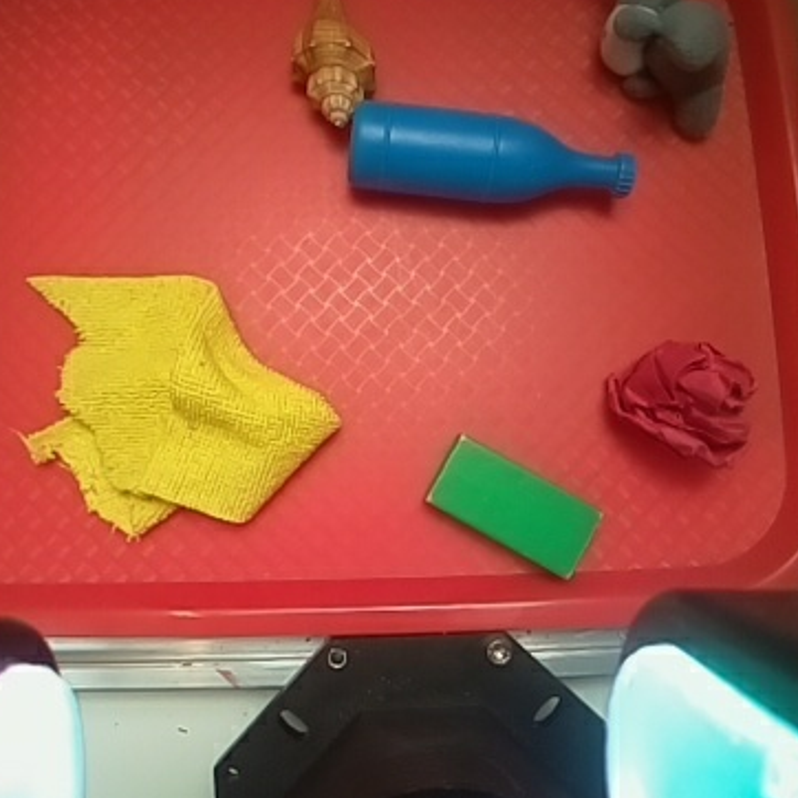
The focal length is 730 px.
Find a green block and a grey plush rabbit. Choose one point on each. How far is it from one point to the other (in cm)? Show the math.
Green block: at (514, 503), depth ≈ 27.8 cm
Grey plush rabbit: at (658, 20), depth ≈ 26.8 cm
Gap across the image ≈ 19.2 cm
Depth gap = 27.8 − 26.8 = 1.0 cm
Distance = √(gap across the image² + depth gap²) = √(19.2² + 1.0²) = 19.2 cm
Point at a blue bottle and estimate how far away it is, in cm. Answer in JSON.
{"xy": [477, 155], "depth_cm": 27.5}
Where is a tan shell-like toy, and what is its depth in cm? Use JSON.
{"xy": [333, 58], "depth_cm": 28.4}
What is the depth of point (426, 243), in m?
0.299
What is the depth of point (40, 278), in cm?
29.9
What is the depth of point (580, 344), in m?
0.292
